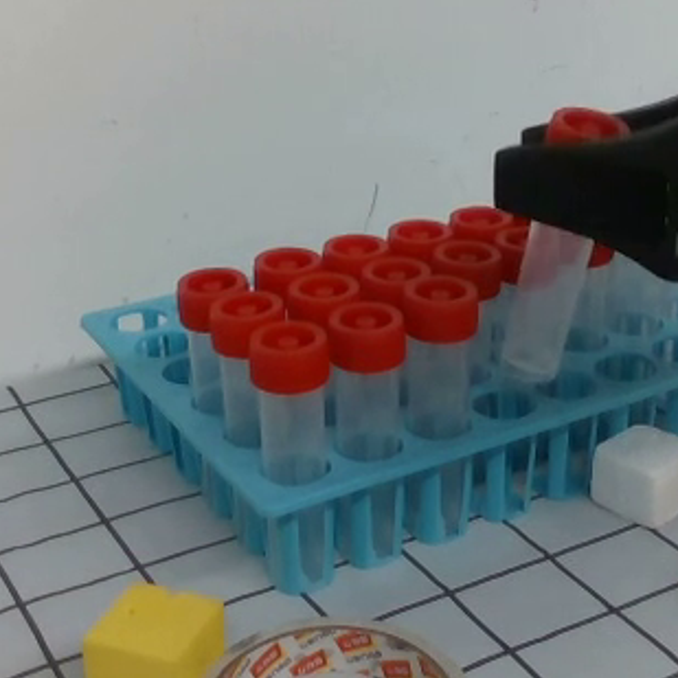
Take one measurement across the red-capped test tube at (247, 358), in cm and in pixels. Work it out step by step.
True size ≈ 6.3 cm
Endpoints: (247, 290), (247, 446)
Size in the image = 446 - 290 = 156 px
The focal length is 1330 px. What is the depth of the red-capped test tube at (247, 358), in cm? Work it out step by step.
Depth = focal length · true size / size in the image = 1330 · 6.3 / 156 = 53.7 cm
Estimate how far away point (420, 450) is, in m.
0.534
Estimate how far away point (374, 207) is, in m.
0.809
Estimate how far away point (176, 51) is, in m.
0.702
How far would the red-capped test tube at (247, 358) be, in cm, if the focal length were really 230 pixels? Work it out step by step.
Depth = focal length · true size / size in the image = 230 · 6.3 / 156 = 9.3 cm
